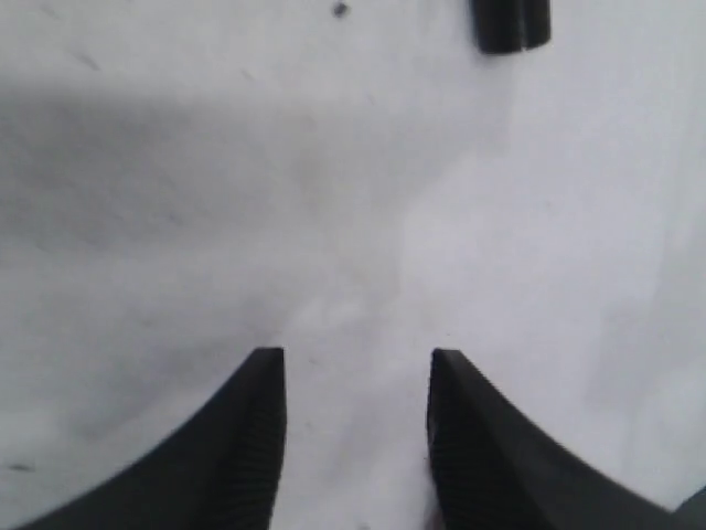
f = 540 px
Input: How far is point x=340, y=286 from me, looking through this camera? Give it in centimetres.
Output: About 13.7 cm
Input: Looking at this photo, what's the depth of point x=399, y=84? Give it in centimetres.
Output: About 12.9 cm
Input: Which one's further back, point x=530, y=212 or point x=317, y=253?
Output: Point x=530, y=212
Input: Who's closer to the camera, point x=362, y=512 or point x=691, y=487?
Output: Point x=362, y=512
Input: please estimate depth for point x=308, y=235
Give it in centimetres.
Output: About 12.7 cm
Input: What is the direct line distance between point x=362, y=512 and point x=399, y=84? Give it in centimetres.
Output: About 12.7 cm
Input: What's the 3D distance point x=340, y=286 to point x=530, y=212? Give it in centimetres.
Output: About 7.3 cm
